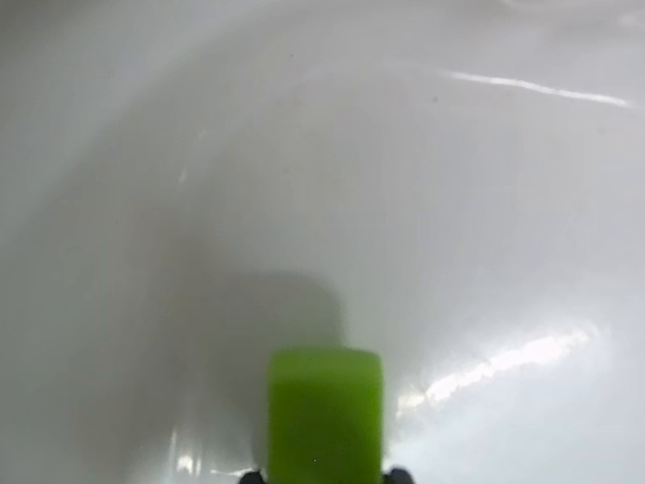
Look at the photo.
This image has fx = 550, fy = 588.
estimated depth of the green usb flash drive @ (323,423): 80 millimetres
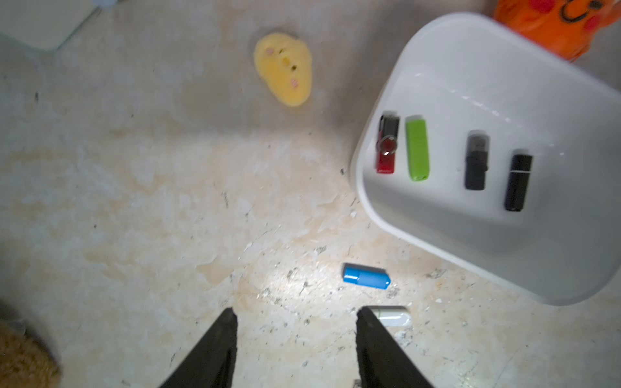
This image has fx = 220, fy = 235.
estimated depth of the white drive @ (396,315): 251 millimetres
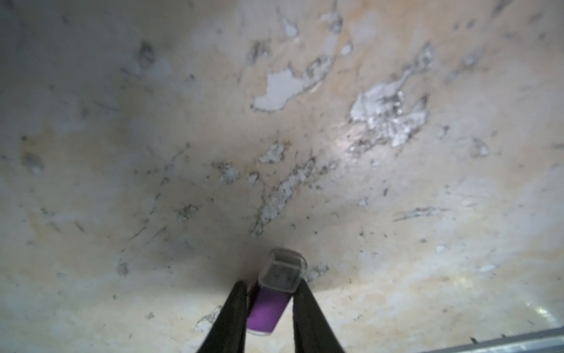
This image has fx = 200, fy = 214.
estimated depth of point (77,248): 80 millimetres
